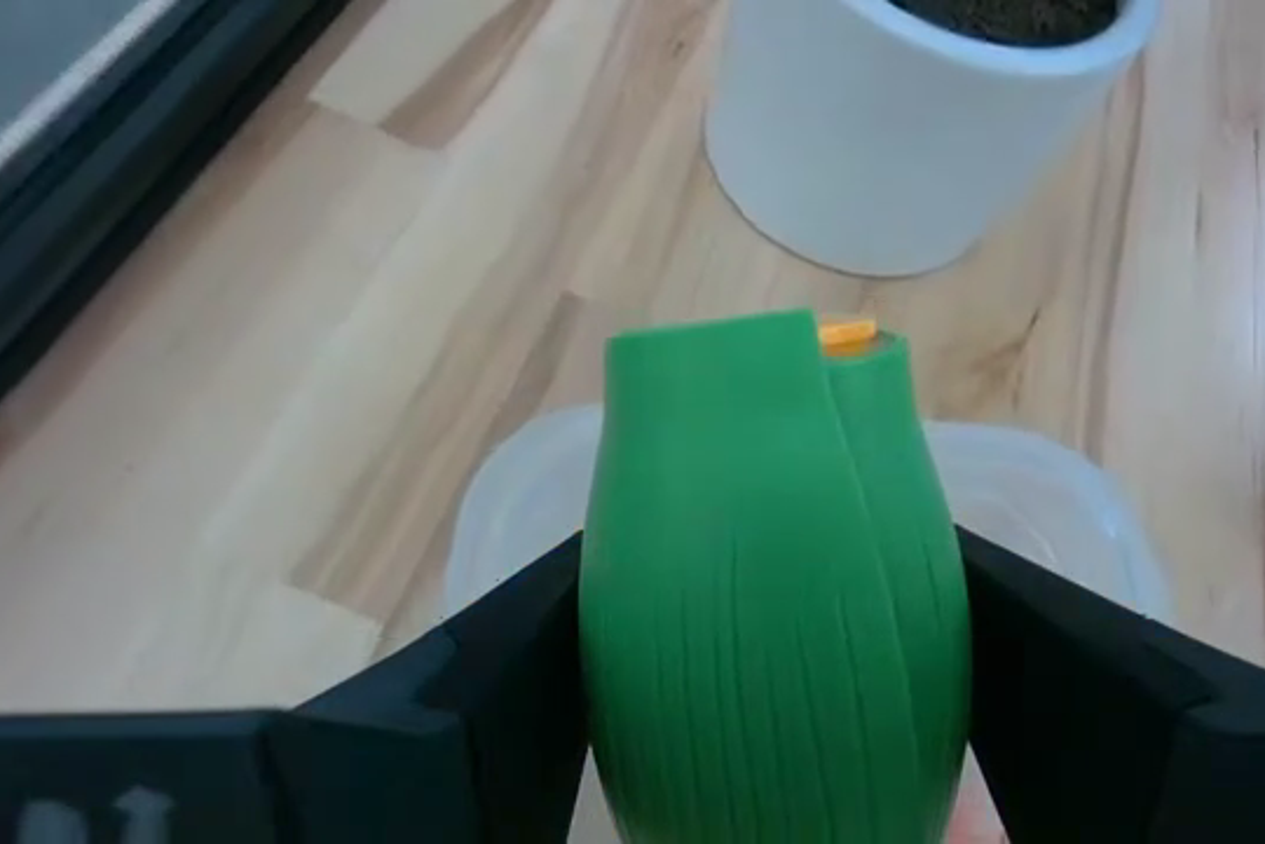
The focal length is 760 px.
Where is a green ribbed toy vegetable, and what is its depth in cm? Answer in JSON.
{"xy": [776, 594], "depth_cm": 7.4}
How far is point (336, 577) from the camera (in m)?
0.158
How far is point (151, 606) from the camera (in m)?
0.150
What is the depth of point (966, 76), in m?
0.150
